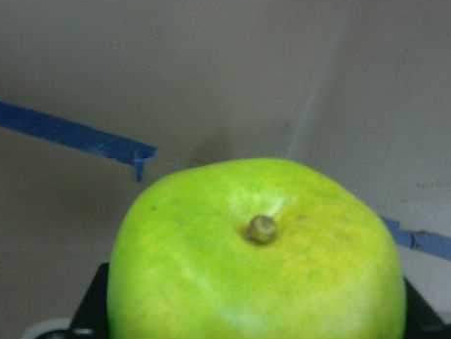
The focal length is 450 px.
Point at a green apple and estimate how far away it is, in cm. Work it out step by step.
Location: (254, 252)
Endpoints: (112, 252), (396, 252)
Apparent size = 396 - 112 = 284 px
True size ~ 9.6 cm
Distance = focal length * true size / apparent size = 450 * 9.6 / 284 = 15.2 cm
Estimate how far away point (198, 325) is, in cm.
12.6
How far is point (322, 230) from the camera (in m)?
0.142
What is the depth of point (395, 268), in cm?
14.0
